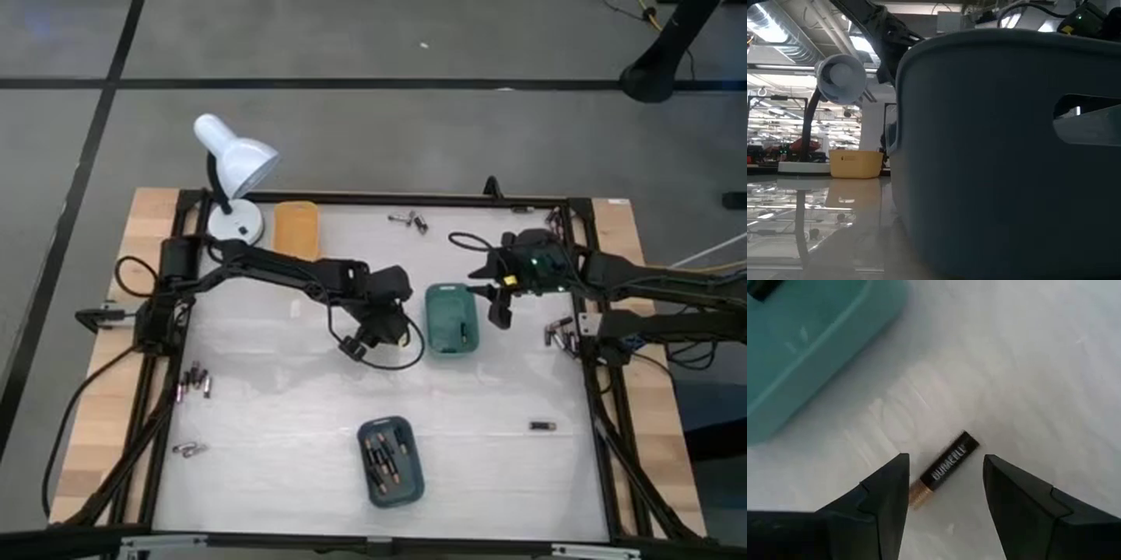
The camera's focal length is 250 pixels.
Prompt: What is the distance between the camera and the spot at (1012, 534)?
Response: 7.9 centimeters

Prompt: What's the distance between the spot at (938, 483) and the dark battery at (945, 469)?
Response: 0.7 centimeters

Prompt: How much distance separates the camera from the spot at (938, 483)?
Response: 11.7 centimeters

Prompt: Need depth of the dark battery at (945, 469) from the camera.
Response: 11.7 centimeters

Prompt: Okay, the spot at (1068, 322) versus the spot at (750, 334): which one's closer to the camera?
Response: the spot at (1068, 322)

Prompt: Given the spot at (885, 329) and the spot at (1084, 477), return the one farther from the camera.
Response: the spot at (885, 329)

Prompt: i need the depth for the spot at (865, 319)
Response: 11.2 centimeters

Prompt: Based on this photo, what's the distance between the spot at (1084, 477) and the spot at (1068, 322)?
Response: 7.1 centimeters

